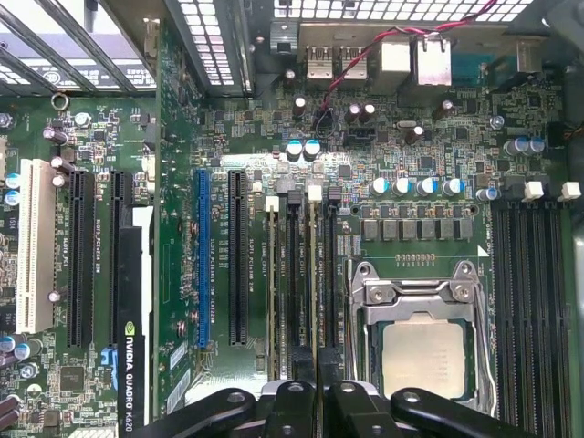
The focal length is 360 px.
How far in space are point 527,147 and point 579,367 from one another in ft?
0.405

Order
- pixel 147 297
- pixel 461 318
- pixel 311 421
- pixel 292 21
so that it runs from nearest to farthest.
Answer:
1. pixel 311 421
2. pixel 147 297
3. pixel 292 21
4. pixel 461 318

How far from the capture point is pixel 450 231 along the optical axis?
19.2 cm

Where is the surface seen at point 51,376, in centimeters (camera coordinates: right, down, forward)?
(-12.4, 7.9, 18.5)

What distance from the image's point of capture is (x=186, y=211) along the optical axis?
158 mm

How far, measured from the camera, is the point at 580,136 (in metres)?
0.195

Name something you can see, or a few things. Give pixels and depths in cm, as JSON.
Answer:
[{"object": "square CPU socket", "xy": [424, 350], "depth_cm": 18.7}]

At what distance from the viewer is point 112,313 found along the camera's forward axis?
0.184 meters

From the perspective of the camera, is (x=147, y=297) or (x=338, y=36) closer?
(x=147, y=297)

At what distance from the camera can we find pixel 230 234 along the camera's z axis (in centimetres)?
19.1

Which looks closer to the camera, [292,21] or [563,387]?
[292,21]

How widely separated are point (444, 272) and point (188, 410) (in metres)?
0.152

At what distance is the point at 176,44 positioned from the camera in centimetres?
14.2

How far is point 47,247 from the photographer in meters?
0.182

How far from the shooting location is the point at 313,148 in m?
0.189

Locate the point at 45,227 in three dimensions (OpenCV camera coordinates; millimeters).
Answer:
(-123, 2, 180)

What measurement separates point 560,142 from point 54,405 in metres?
0.310

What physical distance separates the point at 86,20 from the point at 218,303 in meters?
0.179
